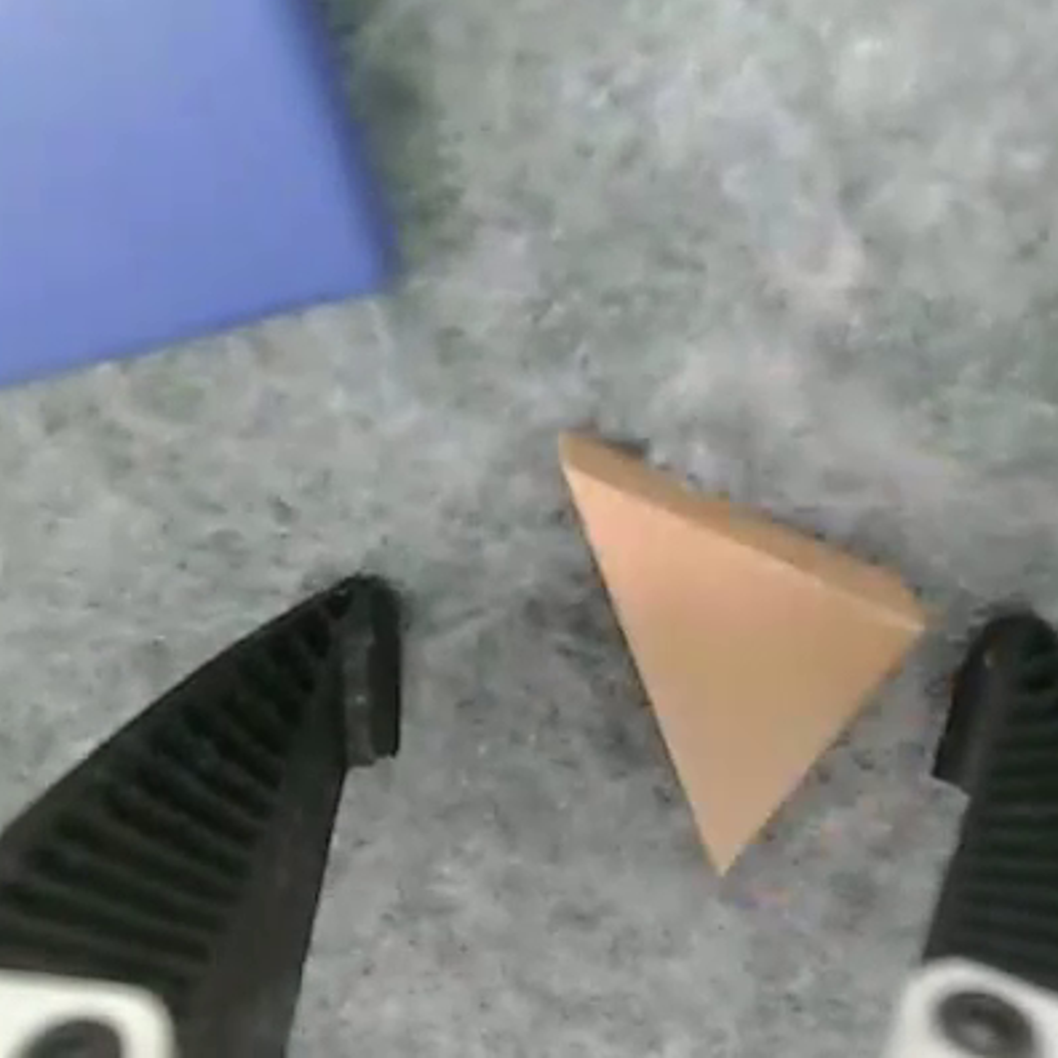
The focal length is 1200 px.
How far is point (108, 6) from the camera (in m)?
0.08
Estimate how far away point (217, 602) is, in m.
0.12
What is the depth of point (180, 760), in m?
0.09
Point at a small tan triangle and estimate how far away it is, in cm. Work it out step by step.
Position in the image: (741, 631)
Edge pixels: (633, 656), (876, 564)
Size in pixels = √((876 − 633)² + (656 − 564)²) = 260 px
Actual size ≈ 2.3 cm
Distance = focal length × actual size ÷ size in pixels = 1200 × 2.3 ÷ 260 = 10.6 cm
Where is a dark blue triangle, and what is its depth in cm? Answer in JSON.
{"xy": [113, 124], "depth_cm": 8.7}
